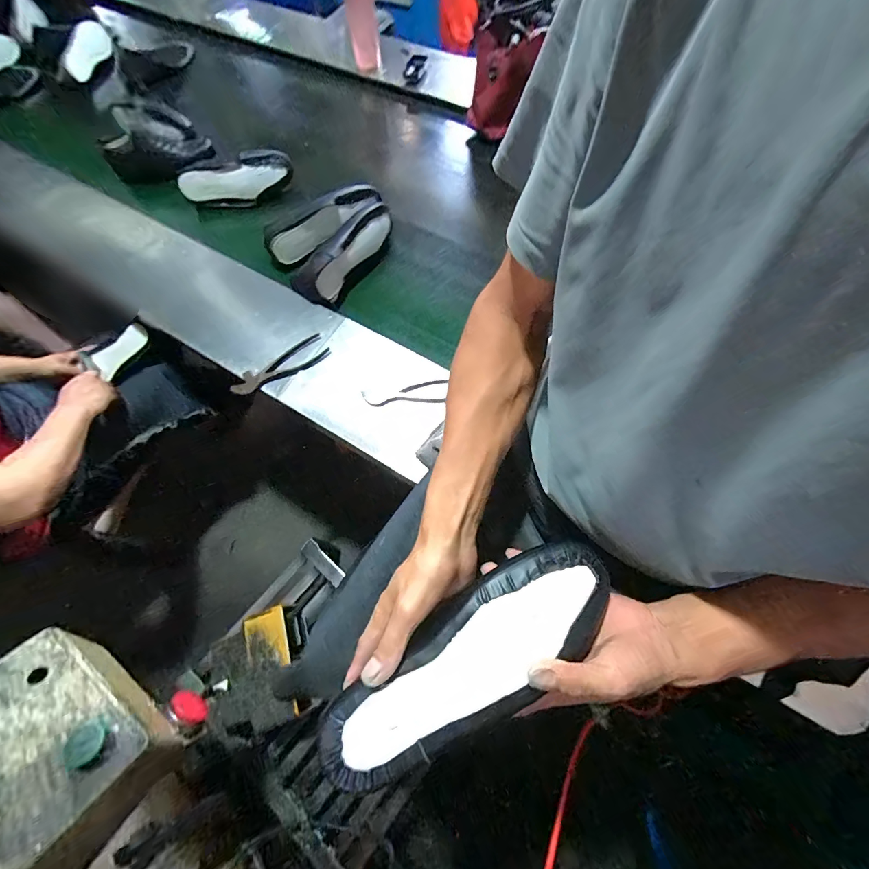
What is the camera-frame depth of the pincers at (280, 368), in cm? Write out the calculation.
Opposite edges: (230, 390), (320, 338)
Actual span parallel to the image plane ≈ 20.3 cm
Span in pixels = √((320 - 230)² + (390 - 338)²) = 104 px
Focal length ≈ 380 px
Depth = focal length × actual span / span in pixels = 380 × 20.3 / 104 = 74.2 cm
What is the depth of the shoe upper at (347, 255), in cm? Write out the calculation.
Opposite edges: (388, 209), (303, 297)
Actual span parallel to the image plane ≈ 26.7 cm
Span in pixels = √((388 - 303)² + (297 - 209)²) = 122 px
Depth = focal length × actual span / span in pixels = 380 × 26.7 / 122 = 83.2 cm
